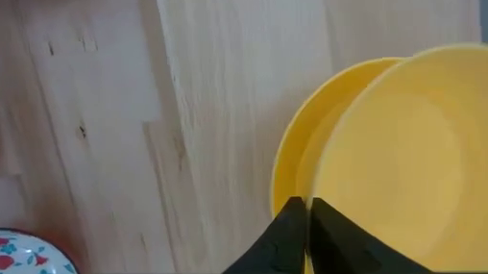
Input: How far must the end effector travel sideways and vertically to aim directly at the top floral bowl @ (21, 272), in mm?
Output: left: 242, then down: 143
Input: depth from camera for the yellow bowl @ (449, 167)
(Unit: mm)
Output: 149
Input: Give the along-axis distance from the fingertip plane to the top floral bowl @ (21, 272). (Unit: mm)
Output: 128
